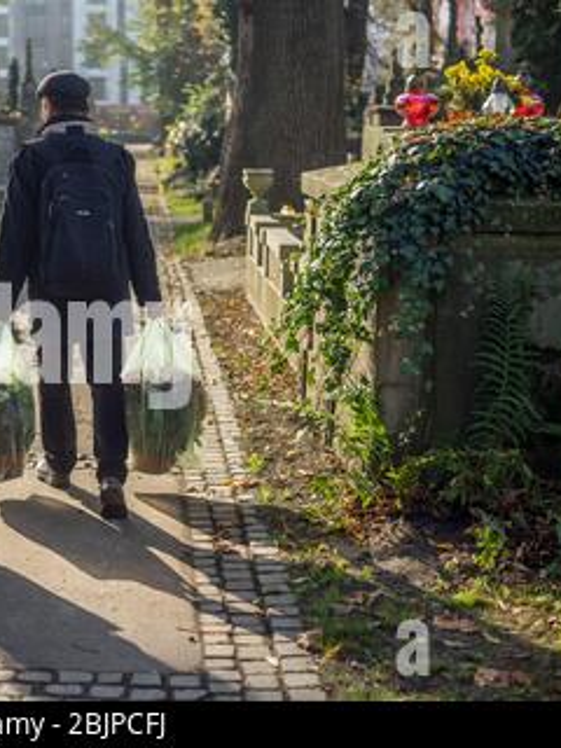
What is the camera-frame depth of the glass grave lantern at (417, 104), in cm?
872.3
